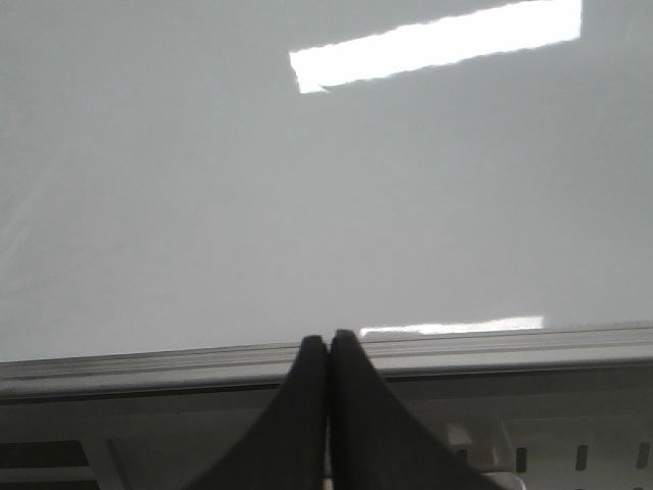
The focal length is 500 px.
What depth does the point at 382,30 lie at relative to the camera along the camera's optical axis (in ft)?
1.022

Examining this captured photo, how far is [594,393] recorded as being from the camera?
0.278 meters

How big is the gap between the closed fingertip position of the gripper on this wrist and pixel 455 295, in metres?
0.172

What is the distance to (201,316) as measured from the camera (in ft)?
0.964

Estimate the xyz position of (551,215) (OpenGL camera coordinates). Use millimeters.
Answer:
(121, 10, -276)

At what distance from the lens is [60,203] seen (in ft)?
1.058

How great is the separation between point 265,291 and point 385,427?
220 millimetres

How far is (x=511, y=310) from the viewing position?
0.883ft

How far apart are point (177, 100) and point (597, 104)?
0.253 m

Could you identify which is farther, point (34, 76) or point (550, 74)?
point (34, 76)

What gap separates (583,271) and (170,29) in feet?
0.967

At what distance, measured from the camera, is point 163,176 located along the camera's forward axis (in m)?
0.316

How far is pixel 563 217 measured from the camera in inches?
10.79

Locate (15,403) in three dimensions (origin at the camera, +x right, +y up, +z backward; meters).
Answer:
(-0.189, -0.102, -0.303)

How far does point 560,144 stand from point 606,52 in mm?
61

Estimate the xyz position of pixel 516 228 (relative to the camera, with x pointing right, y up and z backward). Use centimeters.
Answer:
(10.3, 0.3, -27.7)

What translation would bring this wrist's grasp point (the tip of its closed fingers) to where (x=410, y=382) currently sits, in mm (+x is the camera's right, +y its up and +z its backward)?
(43, -49, -156)

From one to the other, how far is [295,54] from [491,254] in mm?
172

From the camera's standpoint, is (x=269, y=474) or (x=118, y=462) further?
(x=118, y=462)

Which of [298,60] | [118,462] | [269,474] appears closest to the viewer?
[269,474]

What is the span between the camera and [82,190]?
322 mm

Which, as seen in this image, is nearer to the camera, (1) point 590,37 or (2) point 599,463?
(1) point 590,37

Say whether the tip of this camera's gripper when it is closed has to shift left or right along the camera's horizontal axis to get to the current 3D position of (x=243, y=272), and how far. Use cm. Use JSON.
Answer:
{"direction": "left", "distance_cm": 5.2}

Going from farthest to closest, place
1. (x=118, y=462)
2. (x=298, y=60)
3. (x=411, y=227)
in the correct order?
1. (x=118, y=462)
2. (x=298, y=60)
3. (x=411, y=227)

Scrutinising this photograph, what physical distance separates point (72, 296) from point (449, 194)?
0.770 feet

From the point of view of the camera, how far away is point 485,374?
0.265m

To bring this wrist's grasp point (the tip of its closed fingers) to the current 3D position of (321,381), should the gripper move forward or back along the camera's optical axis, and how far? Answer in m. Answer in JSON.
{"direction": "back", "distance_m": 0.027}
